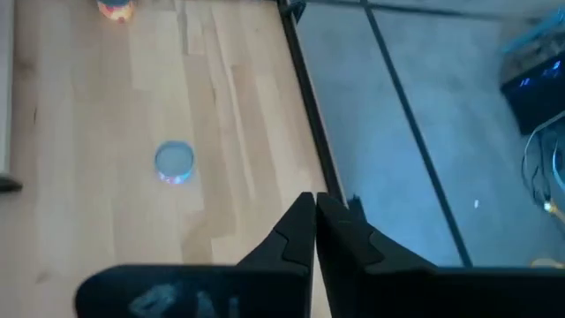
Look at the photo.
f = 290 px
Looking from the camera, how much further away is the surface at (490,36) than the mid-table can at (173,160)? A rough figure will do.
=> 216 cm
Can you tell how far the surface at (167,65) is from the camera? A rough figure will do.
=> 56 cm
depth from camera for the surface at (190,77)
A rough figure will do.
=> 57 cm
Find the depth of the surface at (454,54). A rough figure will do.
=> 236 cm
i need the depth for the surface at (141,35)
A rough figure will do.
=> 56 cm
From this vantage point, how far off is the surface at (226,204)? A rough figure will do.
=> 51 cm
